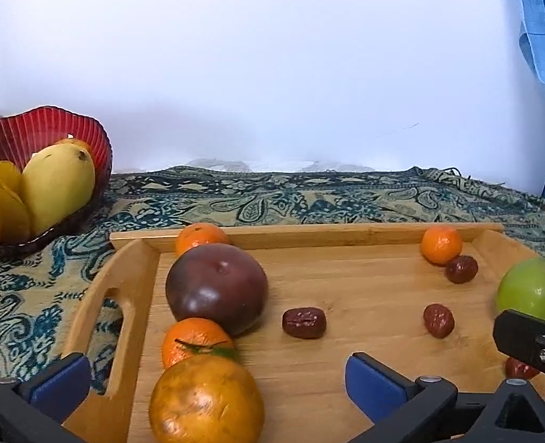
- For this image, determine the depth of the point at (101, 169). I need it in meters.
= 0.405
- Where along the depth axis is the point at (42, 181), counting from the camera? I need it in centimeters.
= 33.2
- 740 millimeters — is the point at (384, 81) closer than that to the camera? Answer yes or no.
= Yes
